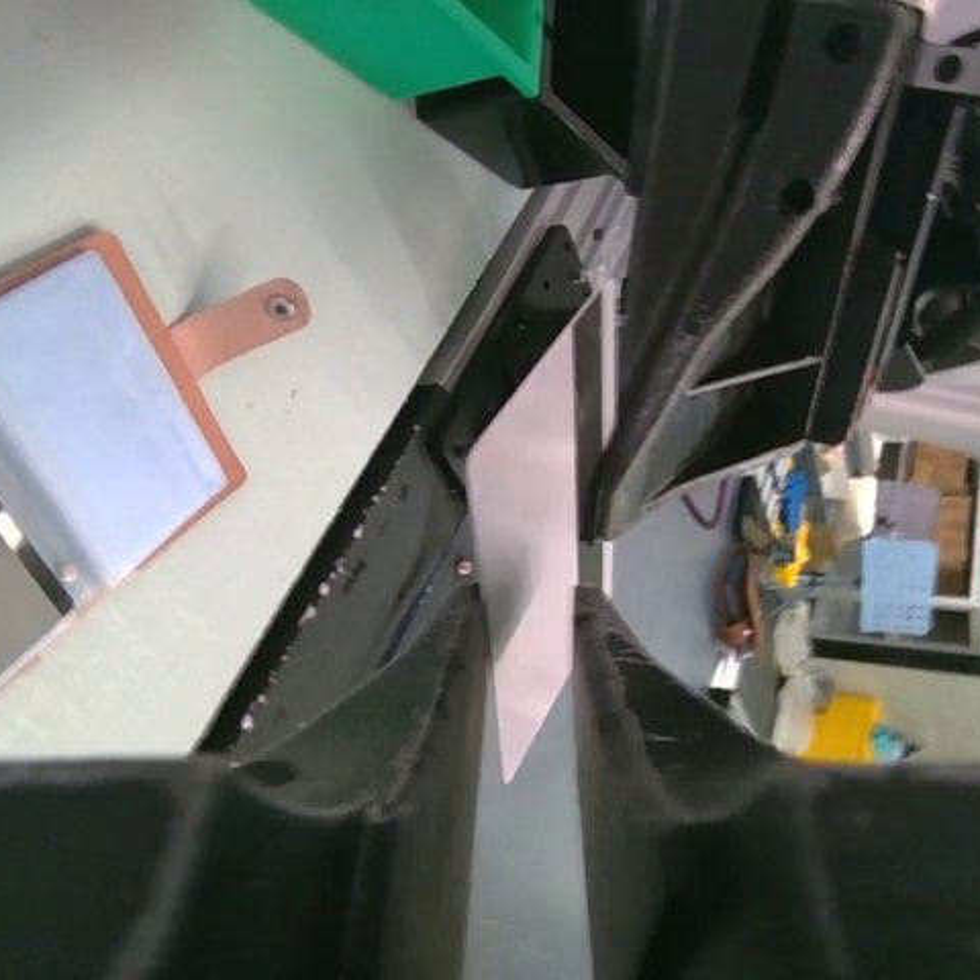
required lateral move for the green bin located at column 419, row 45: left
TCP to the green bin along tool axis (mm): 305
